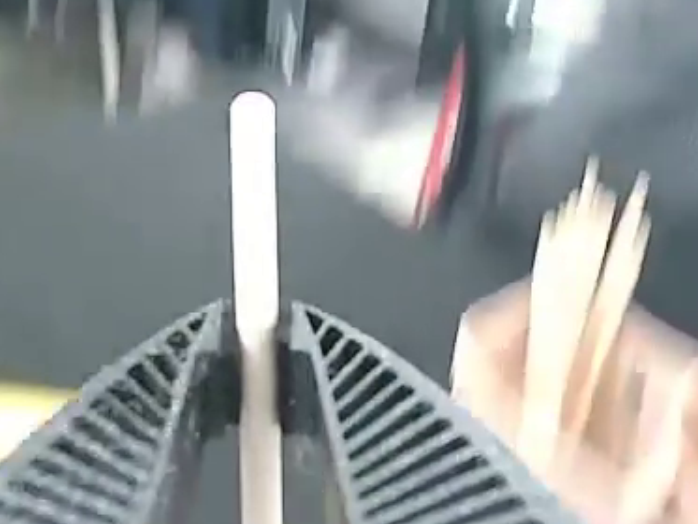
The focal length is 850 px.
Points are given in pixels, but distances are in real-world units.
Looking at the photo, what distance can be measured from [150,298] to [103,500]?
46.6 cm

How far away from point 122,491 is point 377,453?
28 mm

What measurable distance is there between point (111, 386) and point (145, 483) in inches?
0.66

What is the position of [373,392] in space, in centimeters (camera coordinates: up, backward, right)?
(-1.6, -10.8, 0.3)

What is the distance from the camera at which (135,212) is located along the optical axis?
617 mm

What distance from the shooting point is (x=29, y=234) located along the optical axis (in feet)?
1.907

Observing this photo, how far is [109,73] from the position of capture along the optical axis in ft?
8.639

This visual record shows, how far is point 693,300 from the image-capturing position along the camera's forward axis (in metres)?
0.735

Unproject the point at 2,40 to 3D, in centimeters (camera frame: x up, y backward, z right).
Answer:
(70.6, -262.3, -110.6)

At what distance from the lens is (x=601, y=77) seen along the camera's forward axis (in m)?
0.718

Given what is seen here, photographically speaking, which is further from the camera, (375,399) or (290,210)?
(290,210)

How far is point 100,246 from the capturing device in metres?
0.581

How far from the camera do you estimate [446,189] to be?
941 millimetres

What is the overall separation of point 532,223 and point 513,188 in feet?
0.130

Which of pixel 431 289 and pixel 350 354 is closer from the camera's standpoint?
pixel 350 354

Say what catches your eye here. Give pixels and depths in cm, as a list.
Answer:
- basket (509, 352): 33.4 cm

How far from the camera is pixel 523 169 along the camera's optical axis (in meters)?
0.824

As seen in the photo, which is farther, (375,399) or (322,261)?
(322,261)
